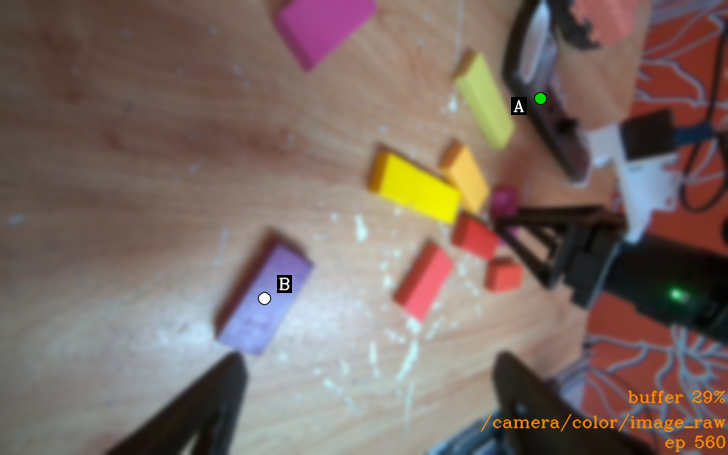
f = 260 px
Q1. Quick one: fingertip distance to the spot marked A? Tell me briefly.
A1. 33.1 centimeters.

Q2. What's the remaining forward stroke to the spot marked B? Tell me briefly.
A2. Approximately 5.0 centimeters.

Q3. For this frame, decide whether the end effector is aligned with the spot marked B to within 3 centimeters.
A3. Nope.

